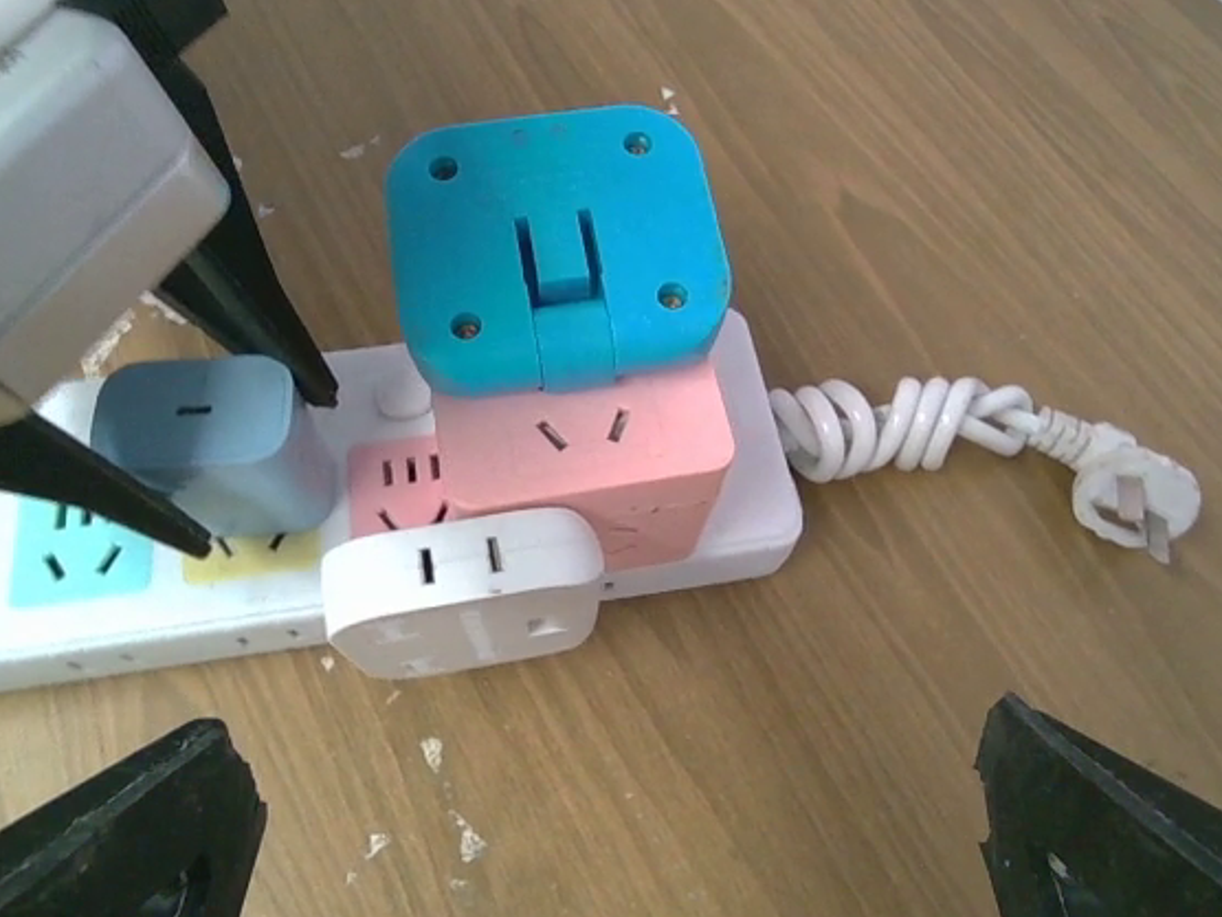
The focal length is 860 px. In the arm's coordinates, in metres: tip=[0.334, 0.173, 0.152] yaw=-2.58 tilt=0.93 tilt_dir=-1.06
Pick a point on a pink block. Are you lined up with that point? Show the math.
Pink block: at (634, 454)
Spot straight below the gripper: (581, 843)
Error right in the image ≈ 0.007 m
Error up in the image ≈ 0.068 m
Image right, in the arm's axes = (cos(yaw), sin(yaw)) = (cos(-2.58), sin(-2.58)) = (-0.846, -0.533)
Image up, in the arm's axes = (-sin(yaw), cos(yaw)) = (0.533, -0.846)
Move = error right × image right + error up × image up = 0.007 × (-0.846, -0.533) + 0.068 × (0.533, -0.846) = (0.030, -0.061) m
Goal = tip + move = (0.334, 0.173) + (0.030, -0.061) = (0.364, 0.112) m
Distance to move = √(0.030² + (-0.061)²) = 0.068 m
Lined up (within 0.02 m)? 0.068 ≥ 0.02, so no
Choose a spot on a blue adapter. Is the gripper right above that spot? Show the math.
Blue adapter: at (559, 262)
Spot straight below the gripper: (581, 843)
Error right in the image ≈ -0.009 m
Error up in the image ≈ 0.098 m
Image right, in the arm's axes = (cos(yaw), sin(yaw)) = (cos(-2.58), sin(-2.58)) = (-0.846, -0.533)
Image up, in the arm's axes = (-sin(yaw), cos(yaw)) = (0.533, -0.846)
Move = error right × image right + error up × image up = -0.009 × (-0.846, -0.533) + 0.098 × (0.533, -0.846) = (0.060, -0.078) m
Goal = tip + move = (0.334, 0.173) + (0.060, -0.078) = (0.394, 0.095) m
Distance to move = √(0.060² + (-0.078)²) = 0.098 m
Lined up (within 0.02 m)? 0.098 ≥ 0.02, so no
